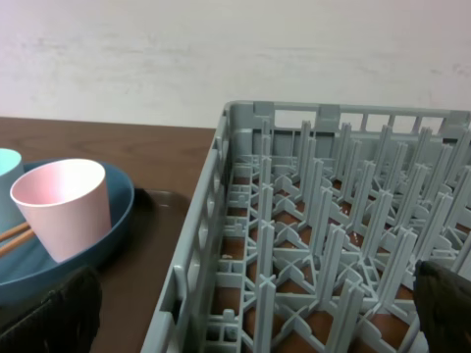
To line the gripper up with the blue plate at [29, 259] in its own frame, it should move 21.9cm left and 13.5cm down.
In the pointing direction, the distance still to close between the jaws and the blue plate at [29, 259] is 17.6cm.
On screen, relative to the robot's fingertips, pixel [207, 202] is higher.
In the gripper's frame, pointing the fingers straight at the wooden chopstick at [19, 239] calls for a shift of 21.2cm left and 10.2cm down.
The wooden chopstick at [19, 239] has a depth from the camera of 28.8cm.
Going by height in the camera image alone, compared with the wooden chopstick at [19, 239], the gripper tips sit lower.
